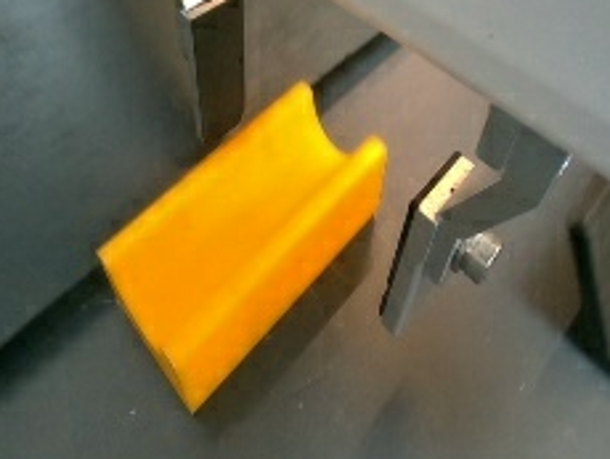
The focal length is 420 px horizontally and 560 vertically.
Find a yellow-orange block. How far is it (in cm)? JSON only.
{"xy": [208, 269], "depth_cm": 15.0}
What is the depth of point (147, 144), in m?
0.17
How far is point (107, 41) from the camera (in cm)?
16.3
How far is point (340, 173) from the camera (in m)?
0.15
